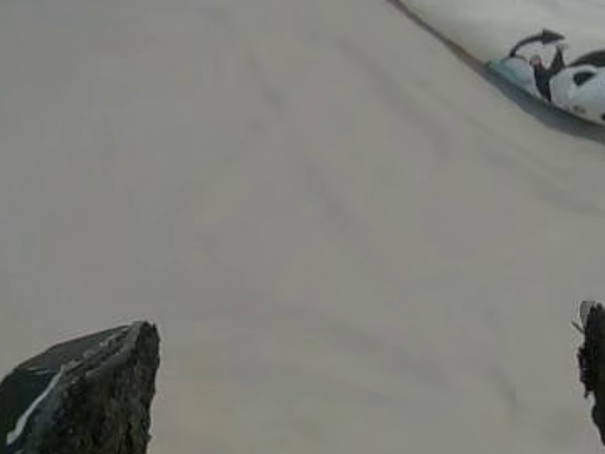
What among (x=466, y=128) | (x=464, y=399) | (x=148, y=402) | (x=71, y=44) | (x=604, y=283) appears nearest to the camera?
(x=148, y=402)

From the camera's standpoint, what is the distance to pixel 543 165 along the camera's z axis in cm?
58.9

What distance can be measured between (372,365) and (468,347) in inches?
2.65

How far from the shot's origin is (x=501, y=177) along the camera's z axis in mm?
579

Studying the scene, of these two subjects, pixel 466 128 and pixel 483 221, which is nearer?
pixel 483 221

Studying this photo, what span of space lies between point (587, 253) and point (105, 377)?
19.49 inches

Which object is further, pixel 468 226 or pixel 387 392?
pixel 468 226

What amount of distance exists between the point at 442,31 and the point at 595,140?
21.6cm

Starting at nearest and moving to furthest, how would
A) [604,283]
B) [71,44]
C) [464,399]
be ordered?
[464,399] → [604,283] → [71,44]

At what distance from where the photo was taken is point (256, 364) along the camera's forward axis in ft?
1.46

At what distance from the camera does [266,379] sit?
0.44 metres

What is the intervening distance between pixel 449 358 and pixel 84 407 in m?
0.40

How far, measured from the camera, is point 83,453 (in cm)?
7.5

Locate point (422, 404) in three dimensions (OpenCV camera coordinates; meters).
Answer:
(0.075, 0.112, 0.424)

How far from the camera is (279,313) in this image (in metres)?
0.47

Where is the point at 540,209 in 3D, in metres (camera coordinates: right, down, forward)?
(0.191, -0.014, 0.552)

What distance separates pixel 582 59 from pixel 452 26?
156 millimetres

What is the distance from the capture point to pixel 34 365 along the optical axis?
0.268 ft

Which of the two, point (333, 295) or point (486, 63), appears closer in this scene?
point (333, 295)

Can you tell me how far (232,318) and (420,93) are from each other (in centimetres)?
32.1

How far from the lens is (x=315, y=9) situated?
0.81 meters

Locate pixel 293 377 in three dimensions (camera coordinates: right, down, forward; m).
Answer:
(-0.006, 0.097, 0.437)

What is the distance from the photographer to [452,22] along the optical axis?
2.378 ft
